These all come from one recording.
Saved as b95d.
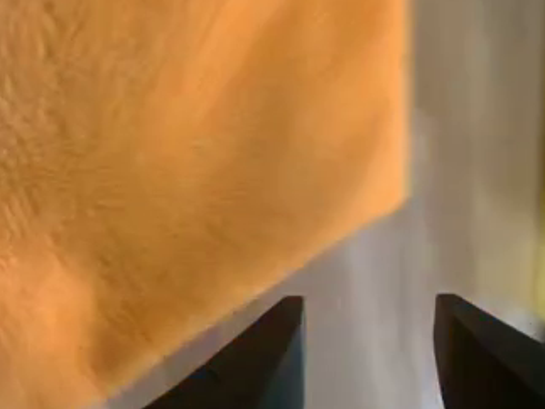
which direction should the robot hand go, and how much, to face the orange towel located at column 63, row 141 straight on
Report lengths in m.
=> left by 0.060, up by 0.034
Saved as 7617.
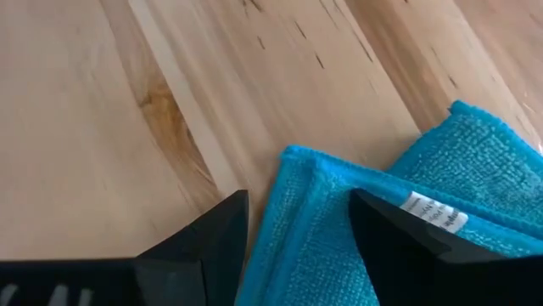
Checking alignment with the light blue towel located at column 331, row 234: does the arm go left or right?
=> right
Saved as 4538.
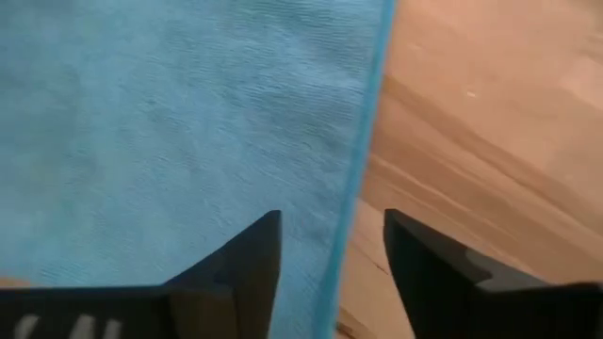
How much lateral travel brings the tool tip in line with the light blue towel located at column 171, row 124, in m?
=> left by 0.080
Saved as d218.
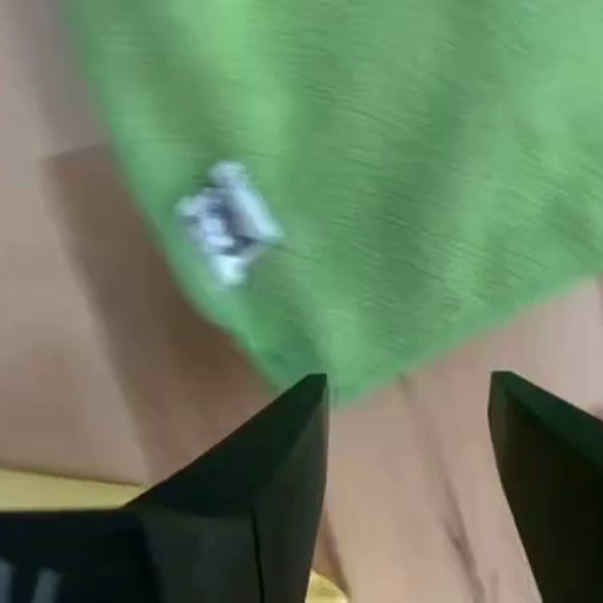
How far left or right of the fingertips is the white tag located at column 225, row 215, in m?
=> left by 0.043
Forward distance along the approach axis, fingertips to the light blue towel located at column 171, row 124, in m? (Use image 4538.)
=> 0.060
